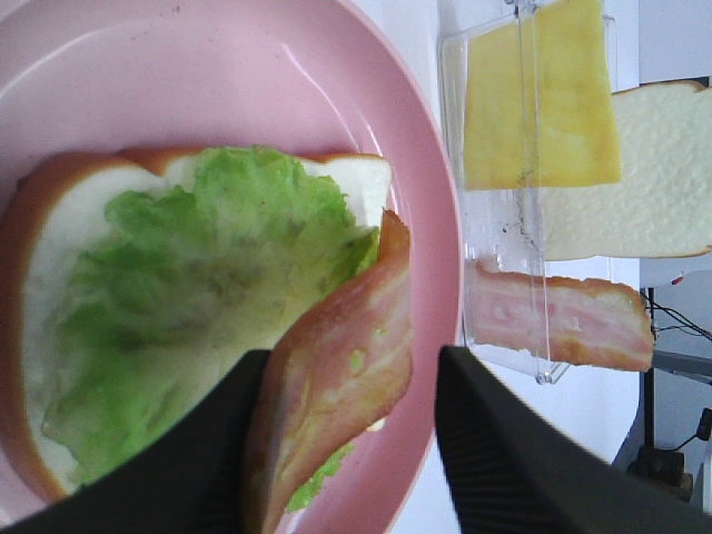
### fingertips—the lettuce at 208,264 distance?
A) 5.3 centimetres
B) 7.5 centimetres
A

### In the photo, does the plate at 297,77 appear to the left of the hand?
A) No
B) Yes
B

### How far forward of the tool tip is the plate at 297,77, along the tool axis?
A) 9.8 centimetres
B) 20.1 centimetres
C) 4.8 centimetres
A

